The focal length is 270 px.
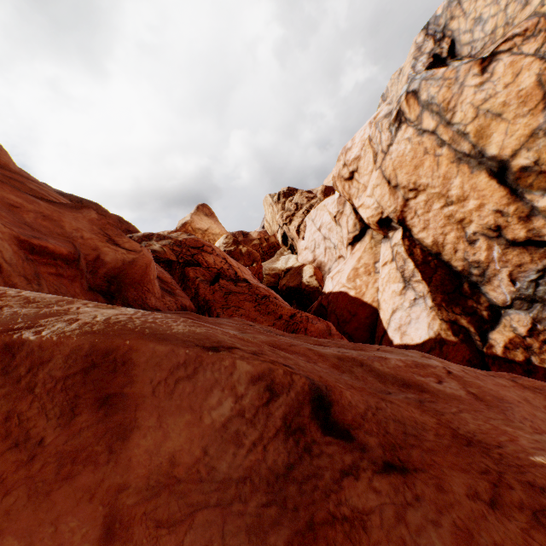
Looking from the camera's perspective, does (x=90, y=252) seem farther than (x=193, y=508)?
Yes

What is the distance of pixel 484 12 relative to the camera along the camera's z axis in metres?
13.2

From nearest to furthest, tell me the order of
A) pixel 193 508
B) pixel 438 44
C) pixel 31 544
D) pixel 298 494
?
1. pixel 31 544
2. pixel 193 508
3. pixel 298 494
4. pixel 438 44

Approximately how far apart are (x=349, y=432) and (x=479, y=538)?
1086 mm

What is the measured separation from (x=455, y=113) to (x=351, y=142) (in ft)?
27.7

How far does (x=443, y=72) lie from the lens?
45.5 ft

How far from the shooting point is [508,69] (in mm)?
12023

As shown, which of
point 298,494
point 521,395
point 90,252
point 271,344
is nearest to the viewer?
point 298,494

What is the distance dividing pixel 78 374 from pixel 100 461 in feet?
1.69

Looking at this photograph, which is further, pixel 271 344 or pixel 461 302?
pixel 461 302

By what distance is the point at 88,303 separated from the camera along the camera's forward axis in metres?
2.48

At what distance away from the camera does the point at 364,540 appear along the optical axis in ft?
6.13

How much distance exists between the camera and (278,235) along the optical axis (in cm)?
5350

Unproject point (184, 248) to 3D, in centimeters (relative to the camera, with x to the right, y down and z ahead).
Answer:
(-657, -181, 2033)

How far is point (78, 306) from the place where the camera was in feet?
7.60

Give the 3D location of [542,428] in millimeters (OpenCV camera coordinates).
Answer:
(4048, 2341, 4105)

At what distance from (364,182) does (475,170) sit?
793cm

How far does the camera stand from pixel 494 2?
12758mm

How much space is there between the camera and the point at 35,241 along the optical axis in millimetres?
6465

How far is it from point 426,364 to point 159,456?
5.62 meters

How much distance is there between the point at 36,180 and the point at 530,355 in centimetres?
2584

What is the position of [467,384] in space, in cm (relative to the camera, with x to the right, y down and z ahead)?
(357, 205, 502)

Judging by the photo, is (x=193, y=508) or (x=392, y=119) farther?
(x=392, y=119)
